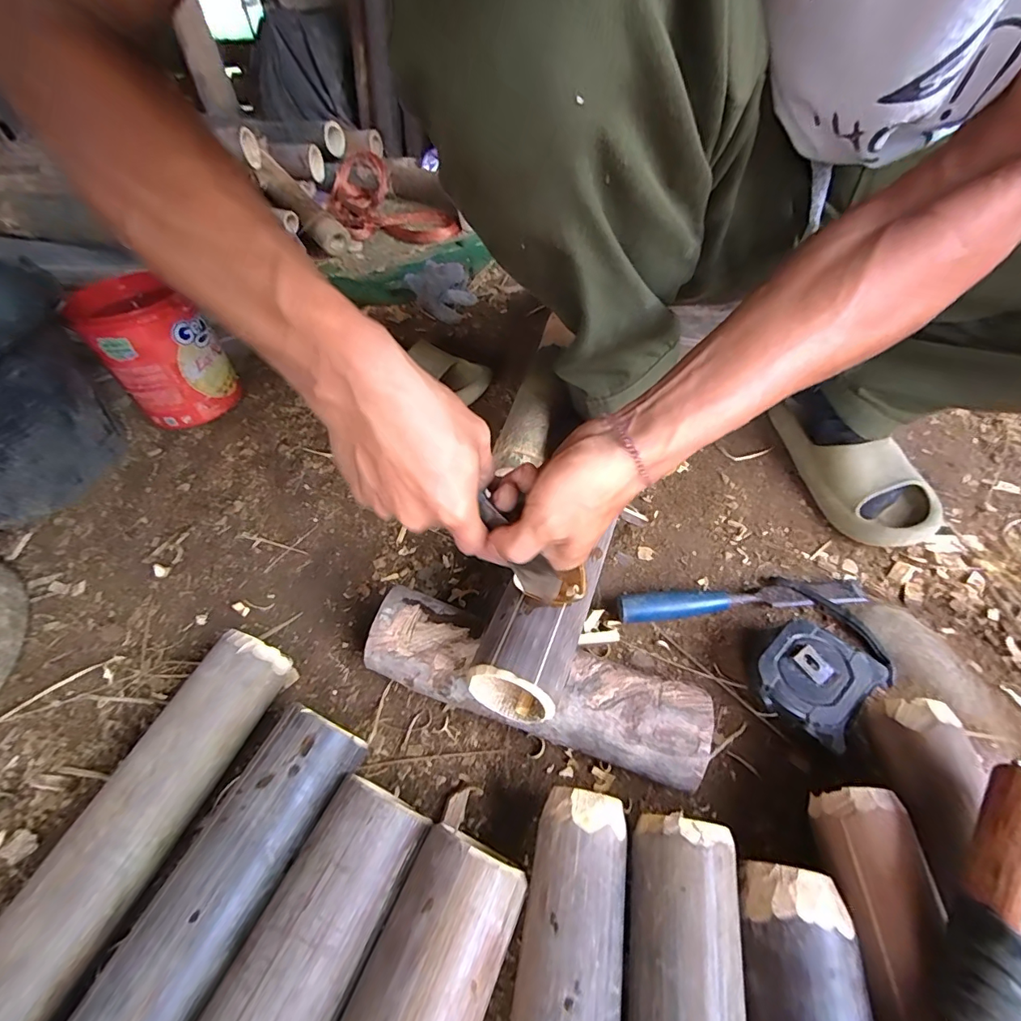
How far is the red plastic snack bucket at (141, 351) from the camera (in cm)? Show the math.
Endpoints: (99, 281), (218, 418)
Real size ≈ 24.7 cm
Size in pixels = √((218 - 99)² + (418 - 281)²) = 181 px
Focal length ≈ 460 px
Depth = focal length × real size / size in pixels = 460 × 24.7 / 181 = 62.8 cm
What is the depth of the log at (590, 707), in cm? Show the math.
Endpoints: (369, 628), (712, 746)
Real size ≈ 29.5 cm
Size in pixels = √((712 - 369)² + (746 - 628)²) = 363 px
Depth = focal length × real size / size in pixels = 460 × 29.5 / 363 = 37.4 cm
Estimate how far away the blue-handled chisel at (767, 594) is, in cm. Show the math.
Endpoints: (615, 610), (860, 586)
Real size ≈ 23.1 cm
Size in pixels = √((860 - 615)² + (610 - 586)²) = 246 px
Depth = focal length × real size / size in pixels = 460 × 23.1 / 246 = 43.2 cm
